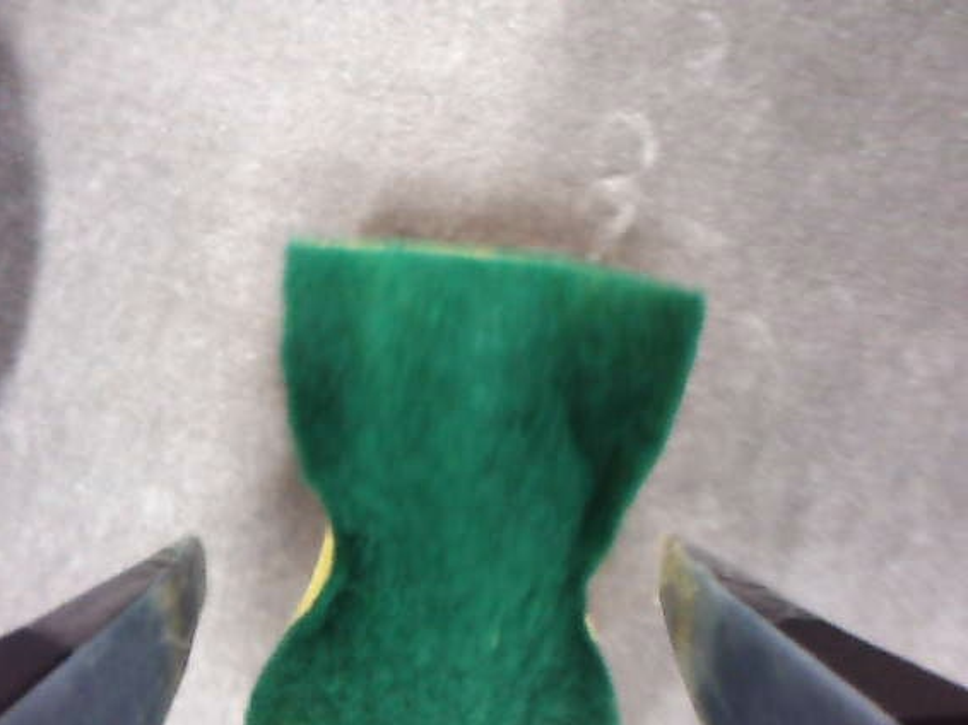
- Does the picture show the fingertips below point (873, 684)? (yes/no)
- No
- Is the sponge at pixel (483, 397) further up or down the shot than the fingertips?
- Up
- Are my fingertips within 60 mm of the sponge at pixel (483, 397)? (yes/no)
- Yes
